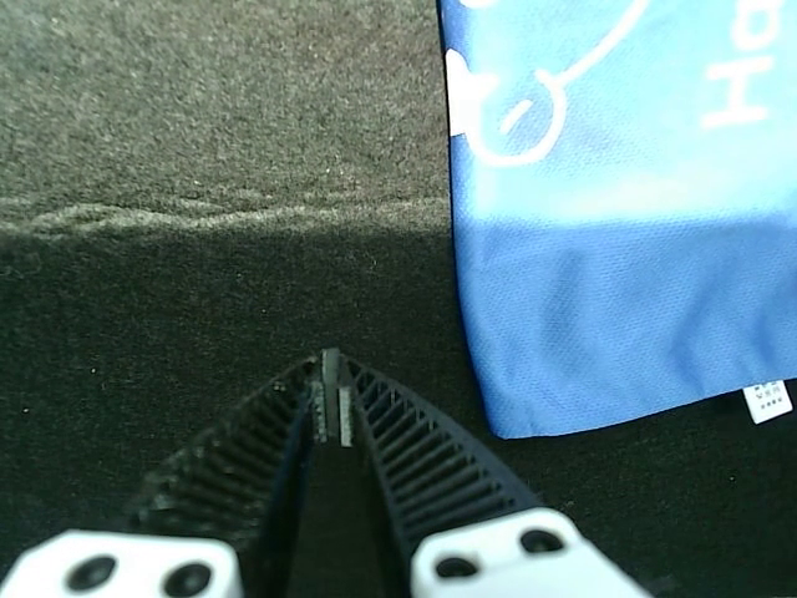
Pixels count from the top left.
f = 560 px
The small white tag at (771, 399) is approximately 16 mm in width.
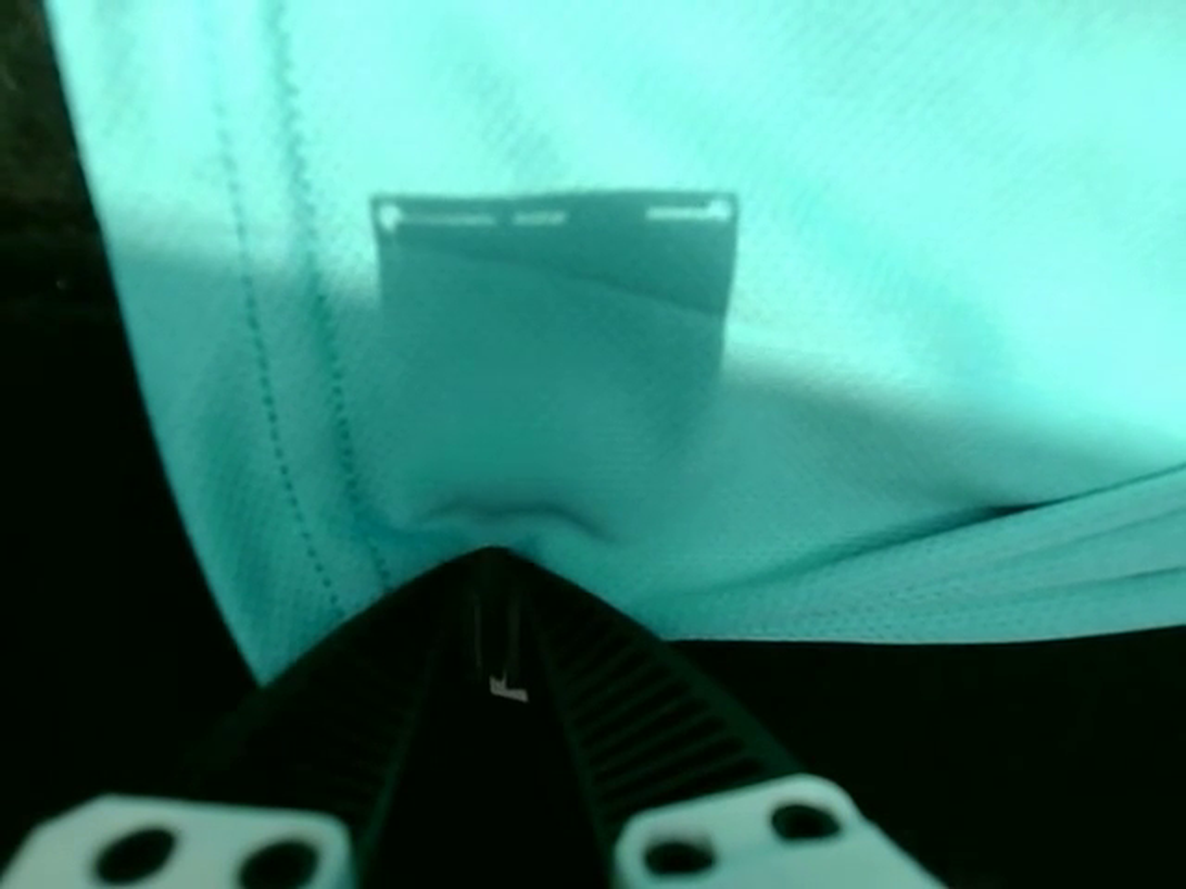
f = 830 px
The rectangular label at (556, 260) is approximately 48 mm in width.
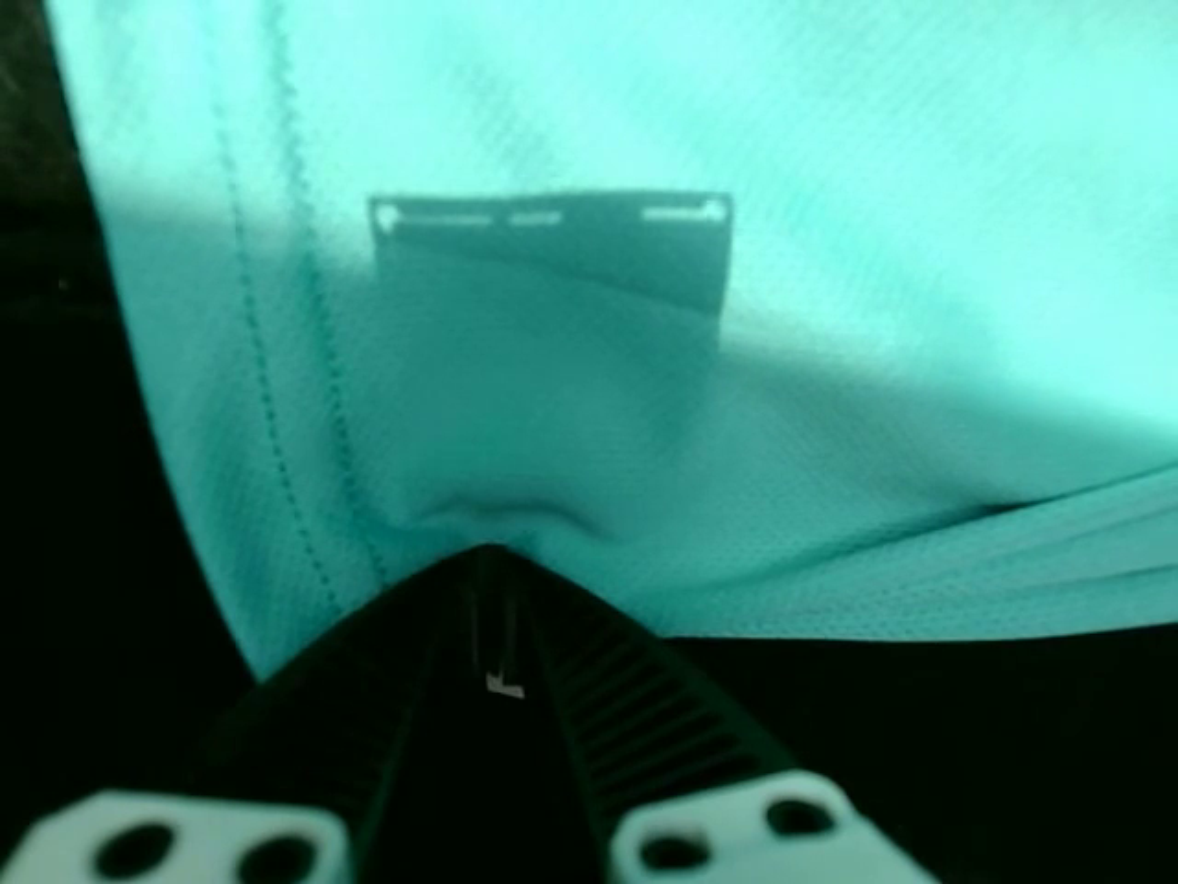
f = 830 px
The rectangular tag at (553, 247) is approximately 47 mm in width.
